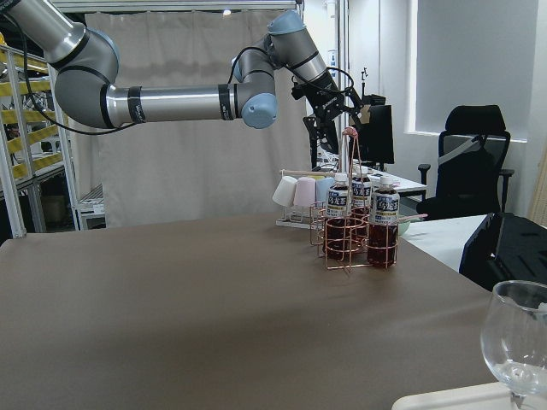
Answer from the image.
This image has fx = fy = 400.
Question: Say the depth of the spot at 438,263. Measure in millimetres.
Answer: About 951 millimetres.

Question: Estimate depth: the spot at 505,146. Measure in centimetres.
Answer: About 295.8 centimetres.

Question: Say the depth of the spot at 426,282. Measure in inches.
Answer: About 33.6 inches.

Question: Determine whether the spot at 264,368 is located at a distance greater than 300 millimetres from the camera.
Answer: Yes.

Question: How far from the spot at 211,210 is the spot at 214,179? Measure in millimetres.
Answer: About 163 millimetres.

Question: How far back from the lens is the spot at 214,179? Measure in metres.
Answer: About 2.043 metres.

